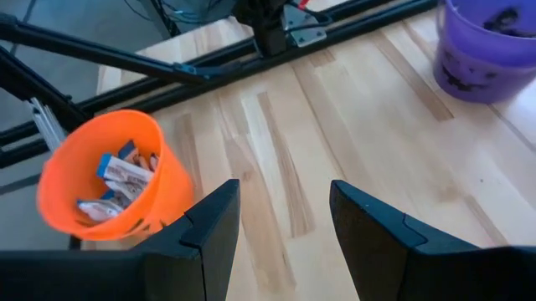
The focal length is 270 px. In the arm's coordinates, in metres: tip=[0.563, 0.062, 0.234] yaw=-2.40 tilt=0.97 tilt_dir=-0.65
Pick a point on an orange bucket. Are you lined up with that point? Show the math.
Orange bucket: pixel (69, 182)
Spot straight below the gripper: (330, 281)
Offset right in the picture ≈ -0.285 m
Offset up in the picture ≈ 0.102 m
Picture right, in the arm's axes = (cos(yaw), sin(yaw)) = (cos(-2.40), sin(-2.40)) = (-0.737, -0.675)
Picture up, in the arm's axes = (-sin(yaw), cos(yaw)) = (0.675, -0.737)
Move = offset right × picture right + offset up × picture up = -0.285 × (-0.737, -0.675) + 0.102 × (0.675, -0.737) = (0.279, 0.117) m
Goal = tip + move = (0.563, 0.062) + (0.279, 0.117) = (0.842, 0.179) m
Distance to move = √(0.279² + 0.117²) = 0.303 m
Lined up (within 0.02 m)? 0.303 ≥ 0.02, so no
